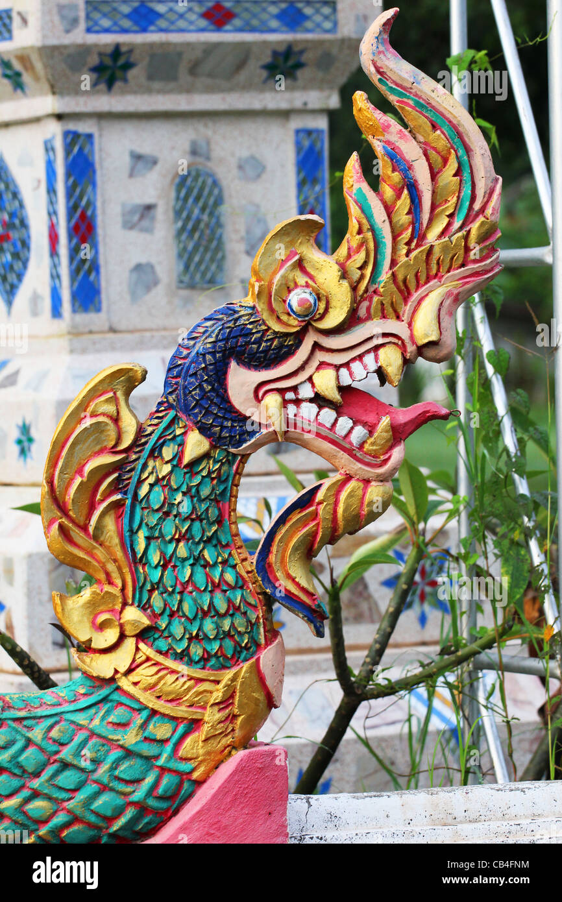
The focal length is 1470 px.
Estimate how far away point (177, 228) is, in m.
2.708
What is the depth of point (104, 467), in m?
1.708
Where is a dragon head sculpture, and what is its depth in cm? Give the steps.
Position in the image: (272, 398)
Edges: (87, 668), (470, 118)
Apparent span = √((470 - 87)² + (668 - 118)²) = 670 px
Physical span ≈ 79.3 cm
Depth = focal length × physical span / apparent span = 1470 × 79.3 / 670 = 174.0 cm
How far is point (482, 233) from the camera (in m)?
1.753
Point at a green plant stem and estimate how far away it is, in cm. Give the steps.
Position in the image: (363, 673)
Edges: (304, 792), (416, 543)
Apparent span = √((416 - 304)² + (792 - 543)²) = 273 px
Physical span ≈ 41.7 cm
Depth = focal length × physical span / apparent span = 1470 × 41.7 / 273 = 224.5 cm
